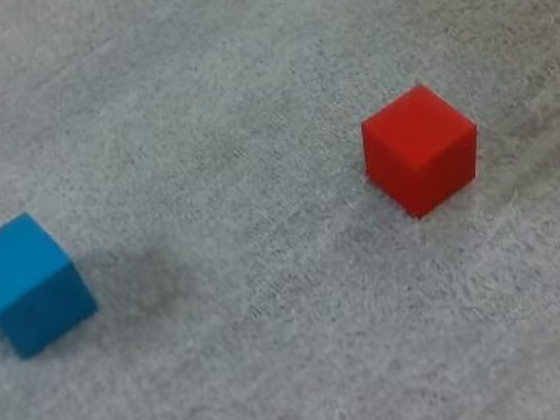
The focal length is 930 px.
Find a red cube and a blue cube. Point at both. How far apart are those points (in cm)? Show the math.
Red cube: pixel (420, 150), depth: about 42.0 cm
Blue cube: pixel (23, 282), depth: about 39.2 cm
Difference across the image: about 17.6 cm
Depth difference = 42.0 - 39.2 = 2.8 cm
Total distance = sqrt(difference across the image^2 + depth difference^2) = sqrt(17.6^2 + 2.8^2) = 17.8 cm
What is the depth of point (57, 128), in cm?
50.1
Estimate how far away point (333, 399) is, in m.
0.383
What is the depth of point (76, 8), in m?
0.566
